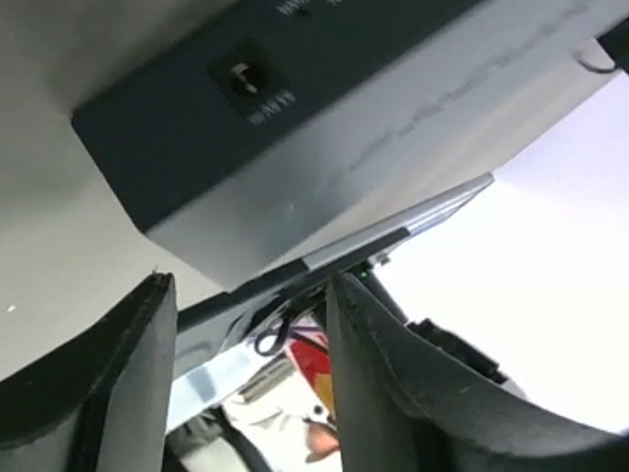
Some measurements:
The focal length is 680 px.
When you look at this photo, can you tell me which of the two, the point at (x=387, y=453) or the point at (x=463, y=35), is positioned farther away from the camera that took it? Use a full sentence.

Between the point at (x=387, y=453) and the point at (x=463, y=35), the object deeper in the scene is the point at (x=463, y=35).

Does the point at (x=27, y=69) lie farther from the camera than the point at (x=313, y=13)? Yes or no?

no

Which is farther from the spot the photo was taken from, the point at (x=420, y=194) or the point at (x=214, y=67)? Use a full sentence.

Ranking the point at (x=420, y=194) and the point at (x=214, y=67) by depth, the farther comes out as the point at (x=420, y=194).

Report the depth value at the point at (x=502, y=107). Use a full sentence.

The camera sees the point at (x=502, y=107) at a depth of 40.6 cm.

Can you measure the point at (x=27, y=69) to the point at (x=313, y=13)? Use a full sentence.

A straight line from the point at (x=27, y=69) to the point at (x=313, y=13) would be 4.9 cm long.

